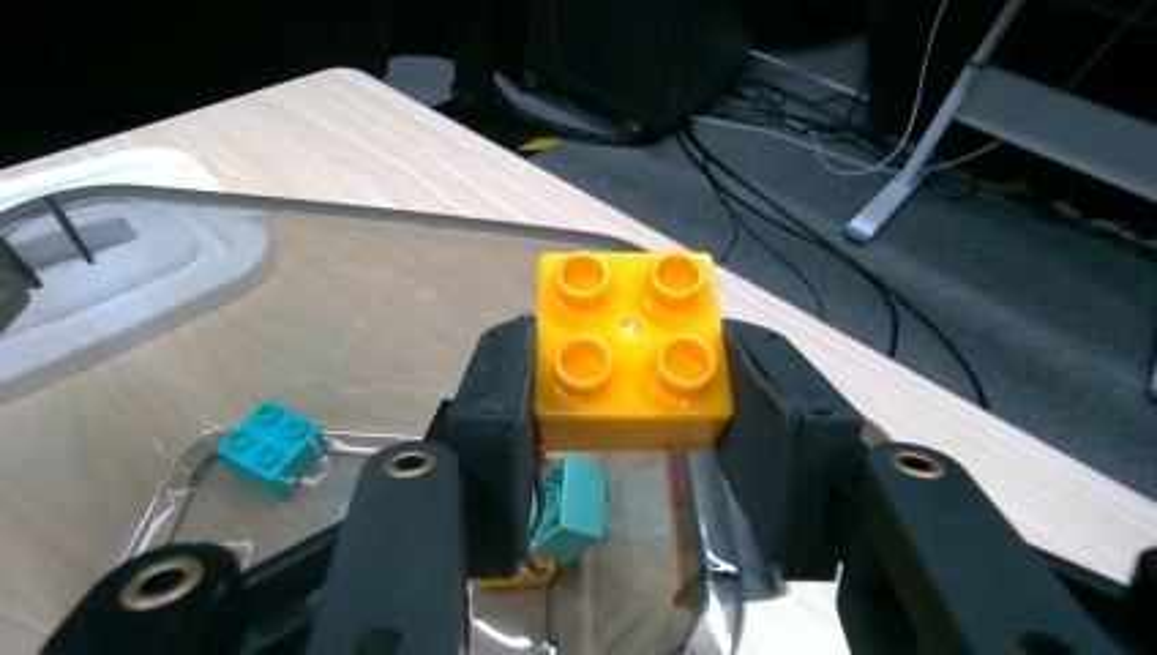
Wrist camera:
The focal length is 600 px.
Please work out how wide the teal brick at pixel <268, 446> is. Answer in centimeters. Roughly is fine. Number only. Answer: 4
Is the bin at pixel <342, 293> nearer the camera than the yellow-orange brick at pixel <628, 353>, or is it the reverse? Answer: yellow-orange brick
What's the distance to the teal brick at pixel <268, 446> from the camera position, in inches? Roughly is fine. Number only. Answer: 10
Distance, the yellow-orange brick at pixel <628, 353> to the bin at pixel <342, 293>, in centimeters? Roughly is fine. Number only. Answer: 18
